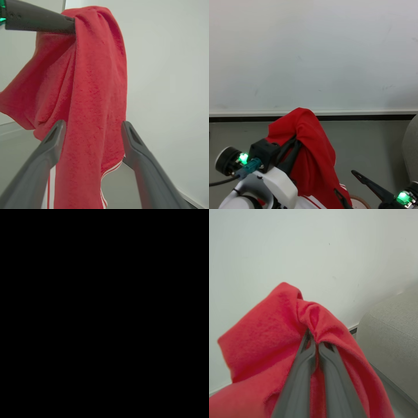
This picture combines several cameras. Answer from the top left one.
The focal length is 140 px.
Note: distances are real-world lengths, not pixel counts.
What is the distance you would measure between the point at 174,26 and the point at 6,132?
0.987m

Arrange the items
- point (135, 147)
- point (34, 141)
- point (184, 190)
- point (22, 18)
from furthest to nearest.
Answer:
point (34, 141)
point (184, 190)
point (22, 18)
point (135, 147)

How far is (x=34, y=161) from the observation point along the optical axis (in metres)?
0.069

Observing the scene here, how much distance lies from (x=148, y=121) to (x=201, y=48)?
0.365 metres

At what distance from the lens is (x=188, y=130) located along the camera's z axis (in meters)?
0.622

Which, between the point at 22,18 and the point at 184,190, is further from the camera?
the point at 184,190

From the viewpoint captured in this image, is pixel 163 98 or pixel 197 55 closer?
pixel 197 55

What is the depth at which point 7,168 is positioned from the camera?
60.0cm

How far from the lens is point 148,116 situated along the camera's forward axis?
720mm

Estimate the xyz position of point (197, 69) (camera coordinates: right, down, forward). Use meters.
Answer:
(0.357, -0.135, 0.573)

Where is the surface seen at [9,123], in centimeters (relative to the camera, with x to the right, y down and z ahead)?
(-53.1, 10.5, 75.2)

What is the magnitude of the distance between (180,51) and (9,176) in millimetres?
891

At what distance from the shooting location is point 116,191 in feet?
2.128

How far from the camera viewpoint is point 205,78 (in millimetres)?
563

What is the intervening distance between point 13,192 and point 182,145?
72.2 centimetres

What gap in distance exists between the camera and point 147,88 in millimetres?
701

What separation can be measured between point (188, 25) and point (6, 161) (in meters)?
0.987

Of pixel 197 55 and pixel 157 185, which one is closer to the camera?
pixel 157 185

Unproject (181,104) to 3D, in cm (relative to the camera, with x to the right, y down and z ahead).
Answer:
(32.6, 0.0, 62.5)

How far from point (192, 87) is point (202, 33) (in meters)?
0.195

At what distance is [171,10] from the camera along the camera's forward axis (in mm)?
597

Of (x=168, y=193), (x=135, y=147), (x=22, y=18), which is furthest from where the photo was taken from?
(x=22, y=18)

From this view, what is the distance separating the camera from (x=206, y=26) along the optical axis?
537mm
